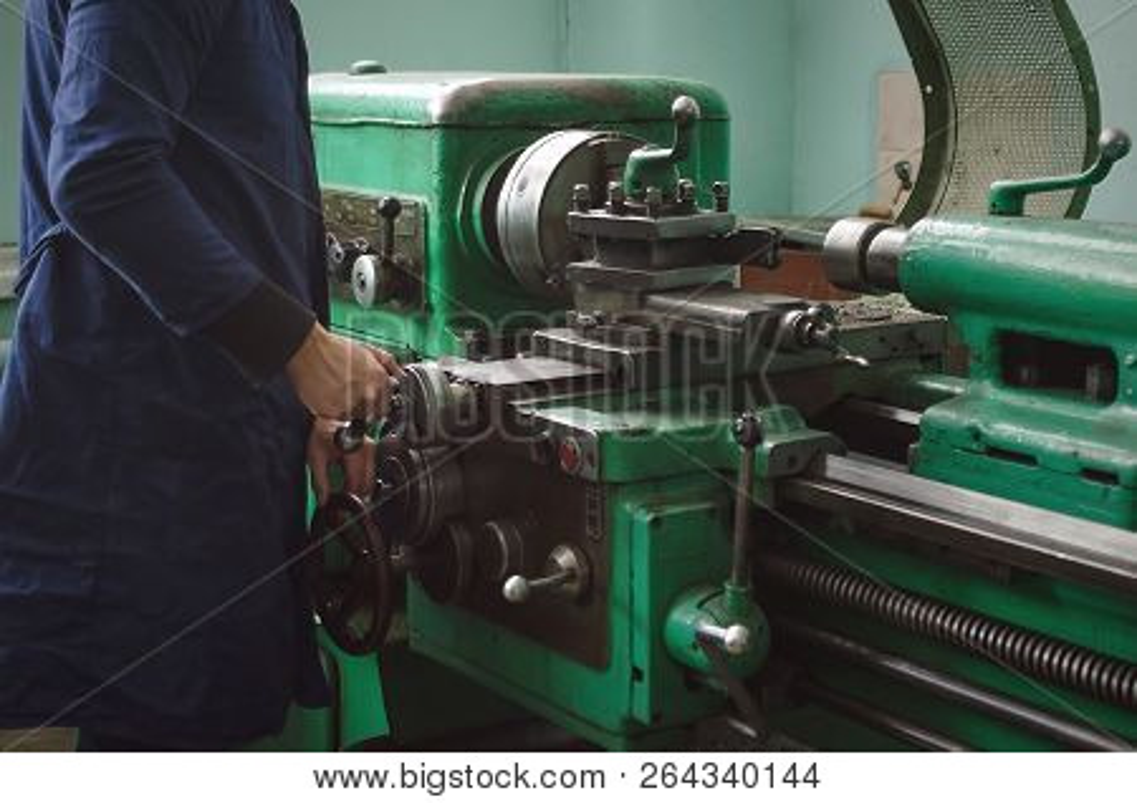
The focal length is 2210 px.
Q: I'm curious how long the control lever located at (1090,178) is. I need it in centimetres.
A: It measures roughly 19 centimetres.
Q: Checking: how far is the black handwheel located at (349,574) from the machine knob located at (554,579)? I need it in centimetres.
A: They're about 35 centimetres apart.
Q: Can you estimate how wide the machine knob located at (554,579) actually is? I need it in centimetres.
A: Close to 5 centimetres.
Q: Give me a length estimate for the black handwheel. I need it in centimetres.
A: About 21 centimetres.
